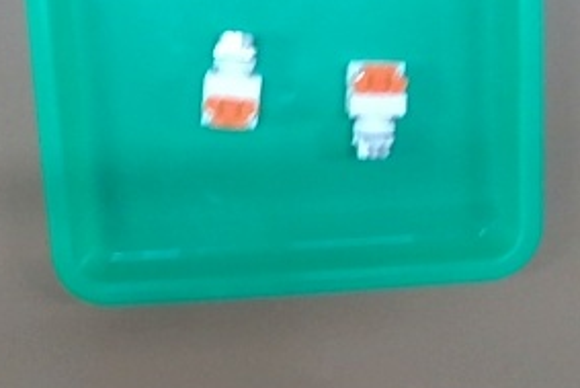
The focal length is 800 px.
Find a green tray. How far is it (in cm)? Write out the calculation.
Pixel: (169, 208)
Opposite edges: (38, 108), (542, 79)
Span in the image = √((542 − 38)² + (108 − 79)²) = 505 px
Actual span ≈ 32.9 cm
Depth = focal length × actual span ÷ span in the image = 800 × 32.9 ÷ 505 = 52.1 cm
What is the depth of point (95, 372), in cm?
57.5
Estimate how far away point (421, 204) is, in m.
0.560
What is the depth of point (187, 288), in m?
0.539
